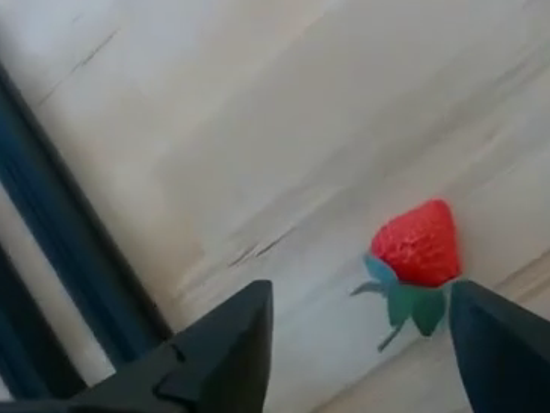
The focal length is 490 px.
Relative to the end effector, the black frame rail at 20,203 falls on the left.
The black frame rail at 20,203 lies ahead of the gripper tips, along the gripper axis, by 0.107m.
